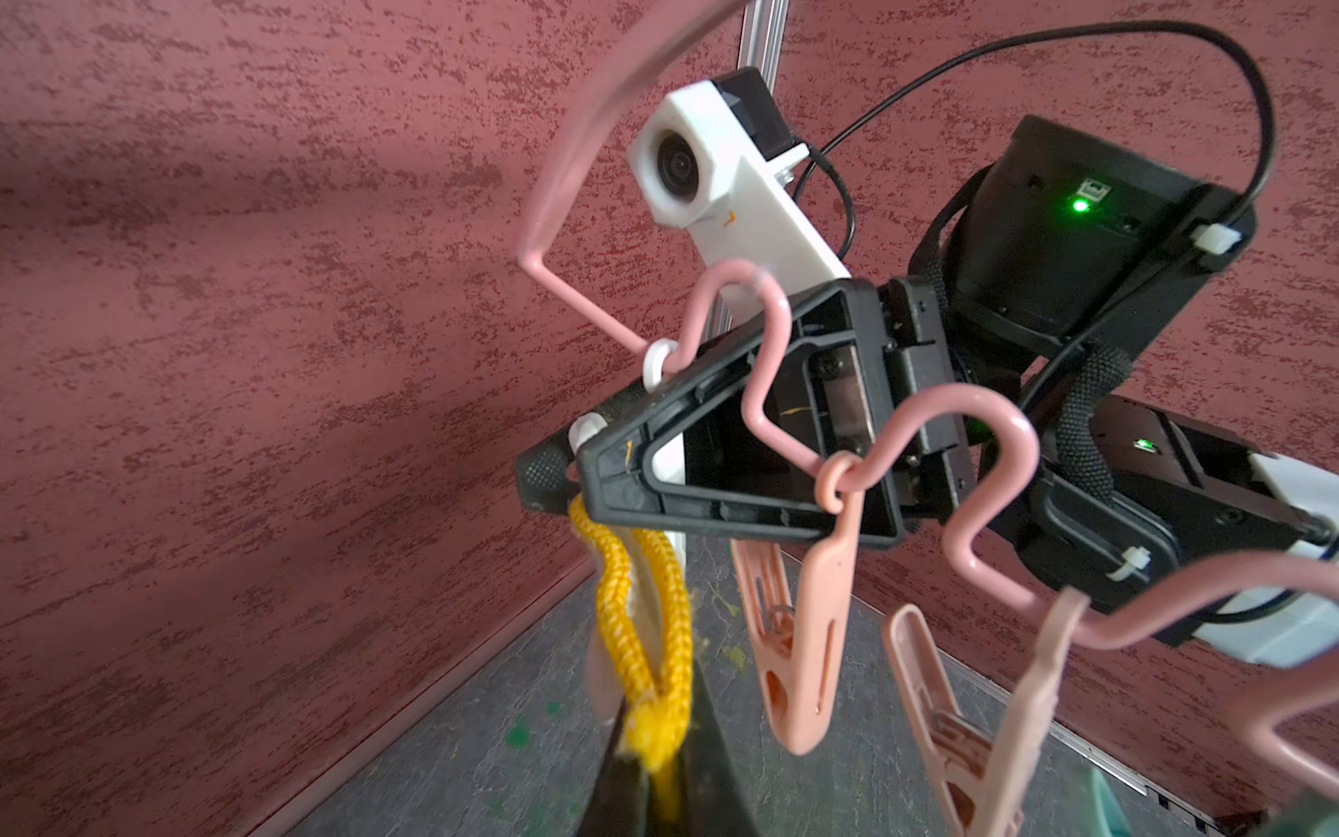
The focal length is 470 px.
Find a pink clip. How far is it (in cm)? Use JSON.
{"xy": [797, 637], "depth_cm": 11.4}
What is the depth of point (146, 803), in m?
0.322
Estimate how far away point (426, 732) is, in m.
0.463
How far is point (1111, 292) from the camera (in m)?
0.153
